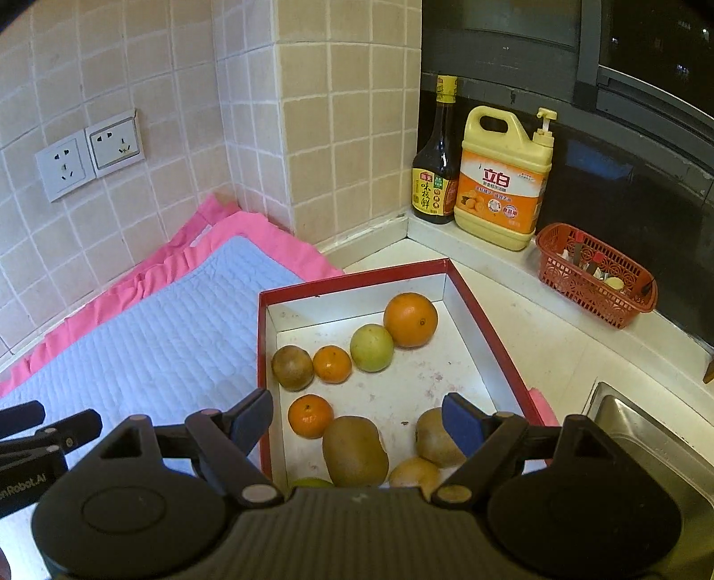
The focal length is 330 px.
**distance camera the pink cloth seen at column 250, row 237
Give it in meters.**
Depth: 0.465 m.

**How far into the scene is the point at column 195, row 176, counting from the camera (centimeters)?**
Depth: 47.2 cm.

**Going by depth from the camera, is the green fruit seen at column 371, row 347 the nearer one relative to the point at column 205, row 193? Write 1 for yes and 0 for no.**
1

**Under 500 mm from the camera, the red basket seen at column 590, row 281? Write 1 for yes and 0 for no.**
1

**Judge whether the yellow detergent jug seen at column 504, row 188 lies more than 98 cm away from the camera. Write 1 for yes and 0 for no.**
0

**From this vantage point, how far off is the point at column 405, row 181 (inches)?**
Close to 21.9 in.

